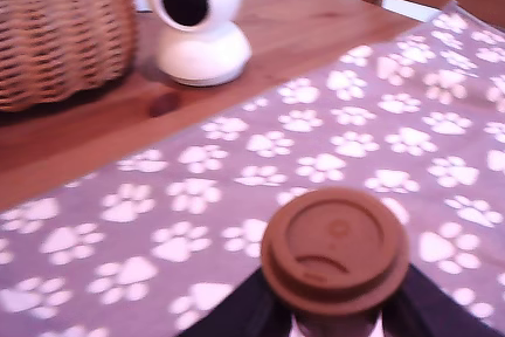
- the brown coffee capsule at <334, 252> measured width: 3.0 cm
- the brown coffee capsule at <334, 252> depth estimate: 10.7 cm
